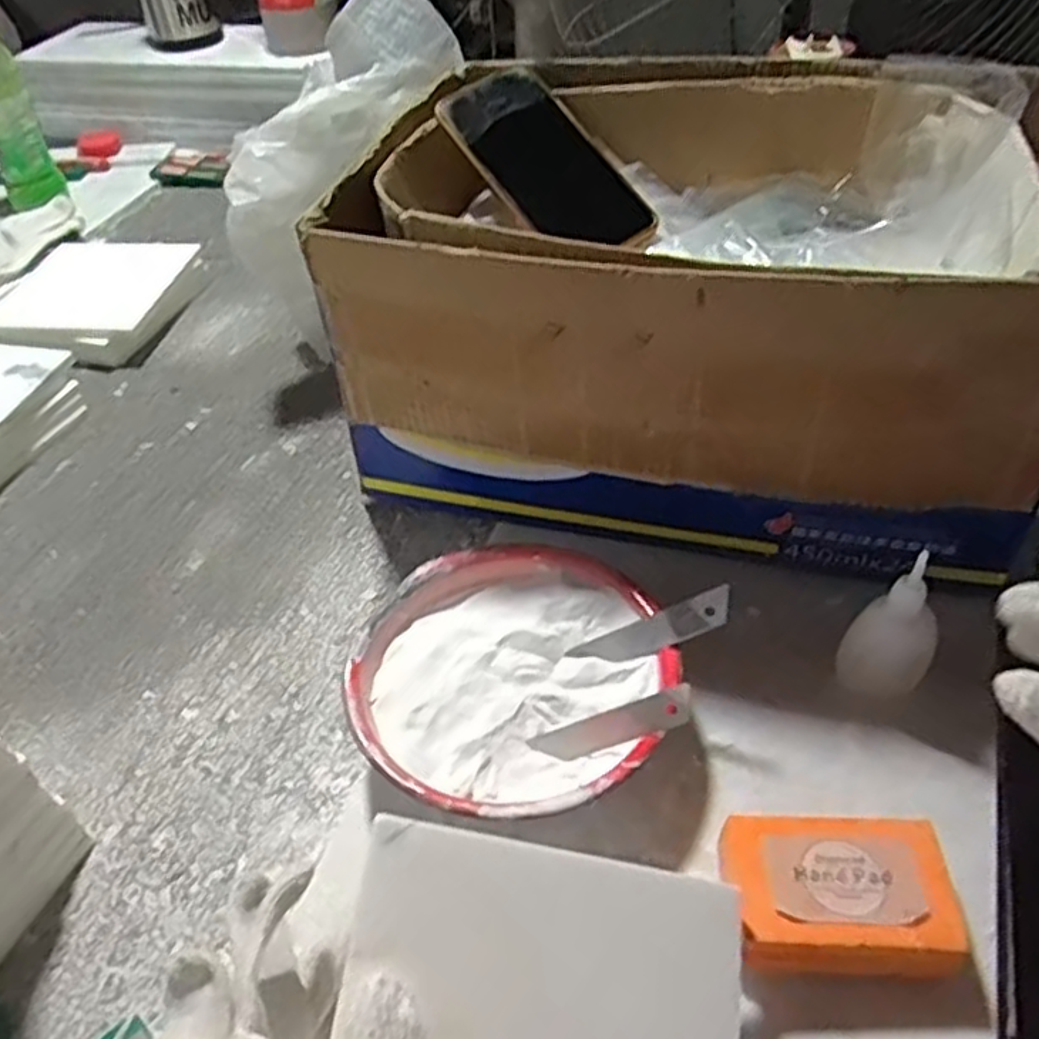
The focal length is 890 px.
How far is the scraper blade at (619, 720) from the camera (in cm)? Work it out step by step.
Endpoints: (532, 750), (690, 694)
True size ≈ 8.1 cm
Size in the image = sqrt((690 - 532)^2 + (750 - 694)^2) = 168 px
Distance = focal length * true size / size in the image = 890 * 8.1 / 168 = 42.9 cm
